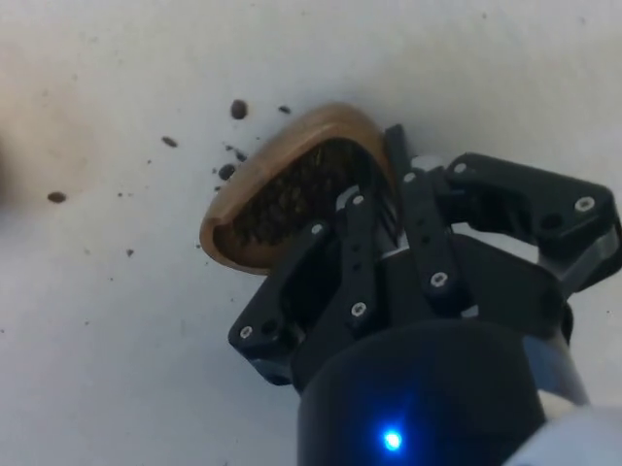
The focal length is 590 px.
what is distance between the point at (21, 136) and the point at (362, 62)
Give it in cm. 19.1 cm
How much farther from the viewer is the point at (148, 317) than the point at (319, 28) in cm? 14.0 cm
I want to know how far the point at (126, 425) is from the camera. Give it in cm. 50.5 cm
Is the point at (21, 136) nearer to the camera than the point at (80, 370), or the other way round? the point at (21, 136)
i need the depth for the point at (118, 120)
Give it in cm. 31.7 cm
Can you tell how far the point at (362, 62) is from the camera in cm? 28.4 cm
